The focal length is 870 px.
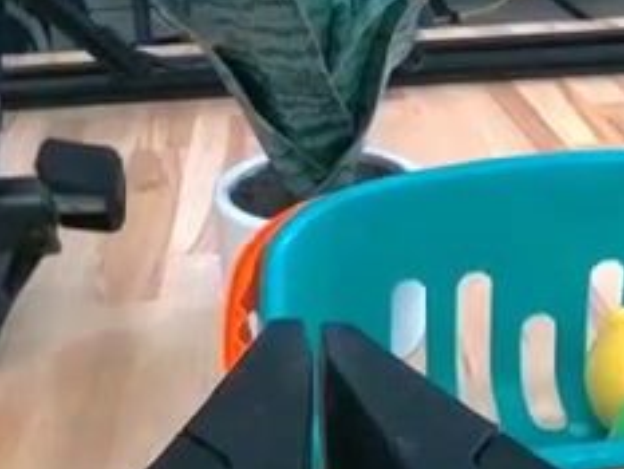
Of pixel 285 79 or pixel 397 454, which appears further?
pixel 285 79

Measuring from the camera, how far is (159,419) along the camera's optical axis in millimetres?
375

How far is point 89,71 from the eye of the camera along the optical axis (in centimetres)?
74.0

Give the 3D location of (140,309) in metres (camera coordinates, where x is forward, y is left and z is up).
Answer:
(0.451, 0.090, -0.039)

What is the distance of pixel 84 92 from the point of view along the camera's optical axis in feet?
2.39

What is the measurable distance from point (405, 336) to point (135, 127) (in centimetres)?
41.9

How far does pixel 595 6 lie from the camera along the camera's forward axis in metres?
3.27

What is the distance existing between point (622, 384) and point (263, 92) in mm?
177

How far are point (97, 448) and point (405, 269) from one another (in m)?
0.15

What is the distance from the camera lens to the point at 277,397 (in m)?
0.08

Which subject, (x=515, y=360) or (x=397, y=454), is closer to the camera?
(x=397, y=454)

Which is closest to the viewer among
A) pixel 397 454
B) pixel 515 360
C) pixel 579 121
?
pixel 397 454

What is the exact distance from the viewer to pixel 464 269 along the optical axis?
0.31 m

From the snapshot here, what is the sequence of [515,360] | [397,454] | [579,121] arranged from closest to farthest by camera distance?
[397,454], [515,360], [579,121]

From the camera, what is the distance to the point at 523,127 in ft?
2.03

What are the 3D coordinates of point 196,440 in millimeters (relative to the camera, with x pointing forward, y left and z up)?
(74, 10, -17)

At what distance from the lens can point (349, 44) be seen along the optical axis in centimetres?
35.1

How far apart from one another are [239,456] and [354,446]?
0.054ft

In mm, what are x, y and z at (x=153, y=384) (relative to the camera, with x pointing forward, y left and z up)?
(396, 73, -68)

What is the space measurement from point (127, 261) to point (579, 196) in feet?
0.90

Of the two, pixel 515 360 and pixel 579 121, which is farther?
pixel 579 121

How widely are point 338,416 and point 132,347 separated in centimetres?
34.7

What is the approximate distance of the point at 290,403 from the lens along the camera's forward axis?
82 millimetres
